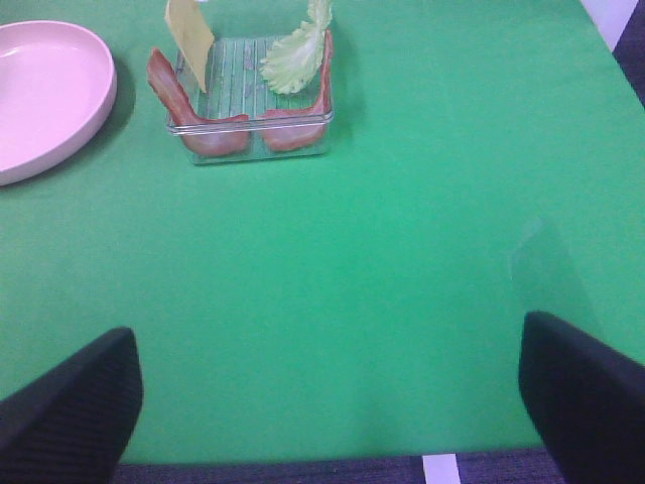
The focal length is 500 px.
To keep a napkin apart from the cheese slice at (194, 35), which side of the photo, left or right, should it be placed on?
Right.

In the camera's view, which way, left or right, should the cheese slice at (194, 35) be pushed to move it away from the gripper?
Left.

